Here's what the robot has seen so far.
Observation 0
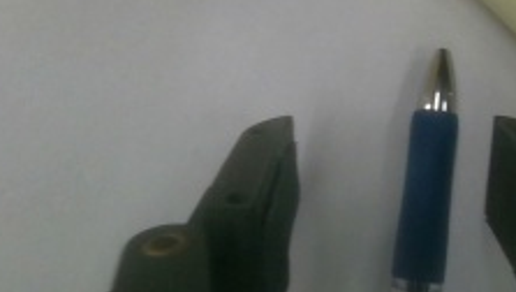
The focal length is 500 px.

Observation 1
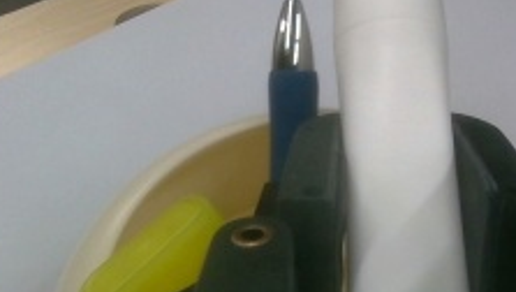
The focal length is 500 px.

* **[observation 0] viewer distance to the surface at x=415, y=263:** 11 cm
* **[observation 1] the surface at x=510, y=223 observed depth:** 7 cm
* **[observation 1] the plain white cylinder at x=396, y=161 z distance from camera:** 8 cm
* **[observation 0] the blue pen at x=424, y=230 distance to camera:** 11 cm
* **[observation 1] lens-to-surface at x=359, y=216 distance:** 9 cm
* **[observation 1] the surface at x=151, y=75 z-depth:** 30 cm
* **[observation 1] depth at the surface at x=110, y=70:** 31 cm
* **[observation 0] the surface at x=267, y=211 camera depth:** 8 cm
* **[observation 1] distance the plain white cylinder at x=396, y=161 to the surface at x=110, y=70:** 25 cm
